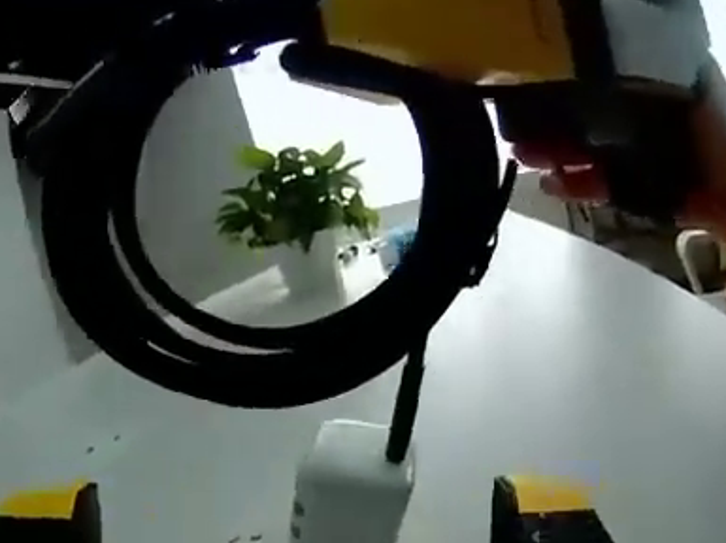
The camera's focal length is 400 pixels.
Prompt: From the camera, how far is the green plant? [centimeters]
Response: 81.1 centimeters

Prompt: Looking at this photo, what's the depth of the point at (600, 355)? [centimeters]
Response: 27.1 centimeters

Prompt: Find out if the point at (347, 285) is farther than 50 centimeters from the camera
Response: yes

